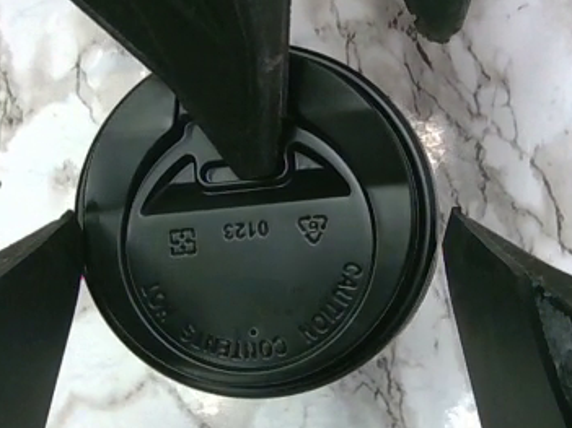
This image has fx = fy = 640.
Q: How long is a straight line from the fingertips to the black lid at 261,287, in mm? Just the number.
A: 11
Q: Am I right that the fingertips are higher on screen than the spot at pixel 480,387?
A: yes
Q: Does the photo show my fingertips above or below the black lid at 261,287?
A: above
